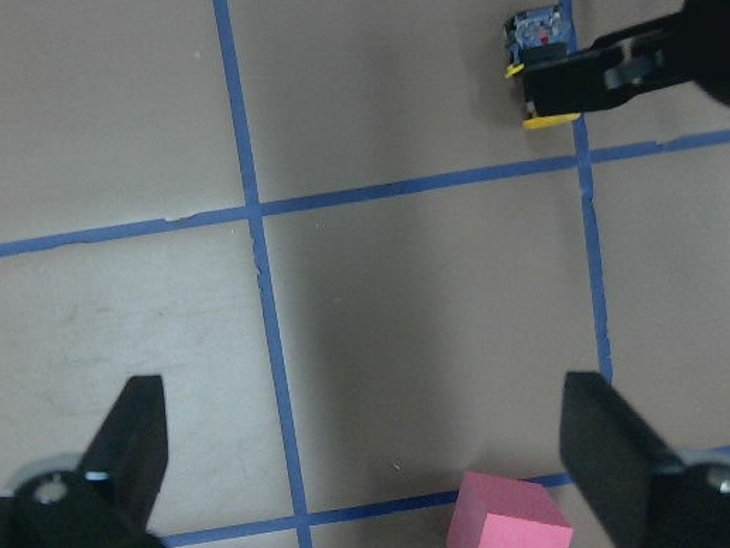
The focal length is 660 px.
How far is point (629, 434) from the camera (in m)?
0.115
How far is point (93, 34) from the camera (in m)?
0.457
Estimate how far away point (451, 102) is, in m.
0.467
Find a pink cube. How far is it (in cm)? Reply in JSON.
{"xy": [509, 526], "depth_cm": 43.6}
